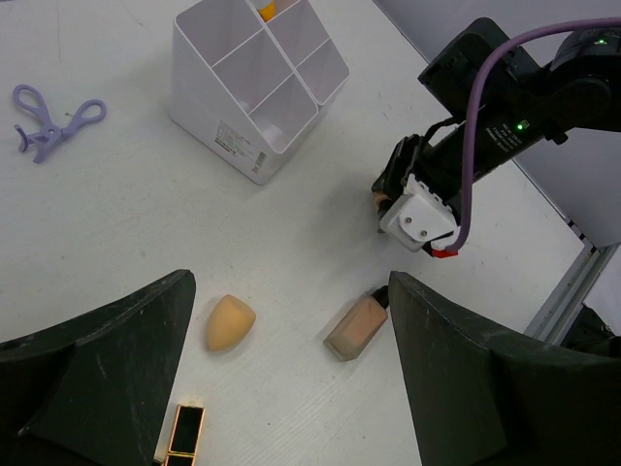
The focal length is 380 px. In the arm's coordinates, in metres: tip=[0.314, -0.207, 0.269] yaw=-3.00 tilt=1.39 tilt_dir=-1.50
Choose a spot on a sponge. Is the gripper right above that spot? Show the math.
Sponge: at (229, 323)
Going straight down, the gripper lands at: (201, 373)
Gap right in the picture ≈ 0.016 m
Gap up in the picture ≈ 0.040 m
Picture right, in the arm's axes = (cos(yaw), sin(yaw)) = (cos(-3.00), sin(-3.00)) = (-0.990, -0.141)
Picture up, in the arm's axes = (-sin(yaw), cos(yaw)) = (0.141, -0.990)
Move = gap right × picture right + gap up × picture up = 0.016 × (-0.990, -0.141) + 0.040 × (0.141, -0.990) = (-0.010, -0.042) m
Goal = tip + move = (0.314, -0.207) + (-0.010, -0.042) = (0.304, -0.249) m
Length of the move = √((-0.010)² + (-0.042)²) = 0.043 m
Lined up (within 0.02 m)? 0.043 ≥ 0.02, so no
